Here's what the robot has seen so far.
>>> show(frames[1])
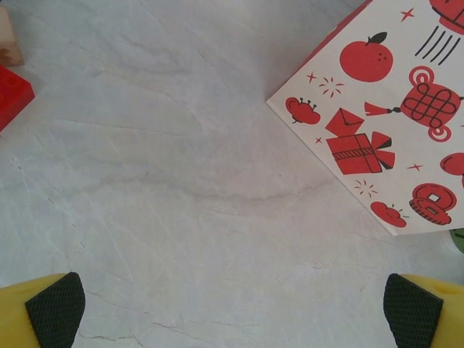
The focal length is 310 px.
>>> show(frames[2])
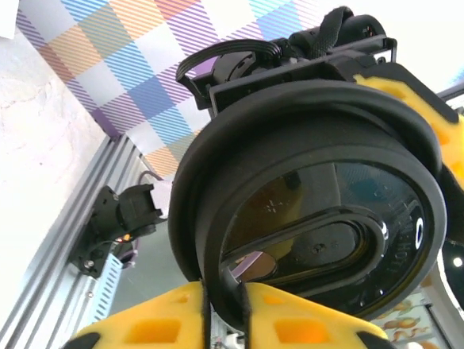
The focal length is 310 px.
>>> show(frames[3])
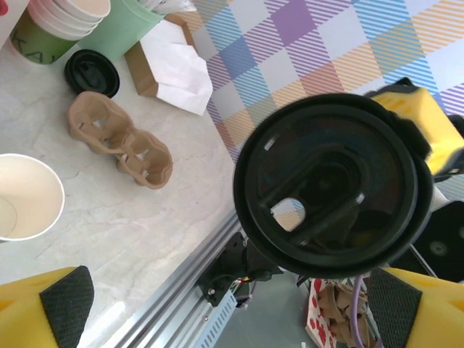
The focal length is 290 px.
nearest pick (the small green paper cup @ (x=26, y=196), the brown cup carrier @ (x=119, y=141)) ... The small green paper cup
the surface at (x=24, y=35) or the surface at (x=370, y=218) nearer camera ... The surface at (x=370, y=218)
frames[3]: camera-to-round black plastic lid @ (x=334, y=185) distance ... 135 mm
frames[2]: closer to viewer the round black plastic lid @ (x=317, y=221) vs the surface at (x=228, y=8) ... The round black plastic lid @ (x=317, y=221)
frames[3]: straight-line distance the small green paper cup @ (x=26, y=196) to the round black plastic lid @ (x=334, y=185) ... 362 mm
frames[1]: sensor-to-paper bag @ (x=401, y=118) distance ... 251 mm
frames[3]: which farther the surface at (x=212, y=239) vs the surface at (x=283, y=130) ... The surface at (x=212, y=239)
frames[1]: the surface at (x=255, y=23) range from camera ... 355 mm
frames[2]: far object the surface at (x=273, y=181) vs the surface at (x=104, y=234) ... The surface at (x=104, y=234)
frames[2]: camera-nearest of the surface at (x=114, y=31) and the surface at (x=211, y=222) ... The surface at (x=211, y=222)
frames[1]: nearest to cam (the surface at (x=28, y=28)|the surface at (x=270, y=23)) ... The surface at (x=28, y=28)
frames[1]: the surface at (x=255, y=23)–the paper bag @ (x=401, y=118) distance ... 199 mm
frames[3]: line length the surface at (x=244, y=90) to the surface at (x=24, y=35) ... 547 mm
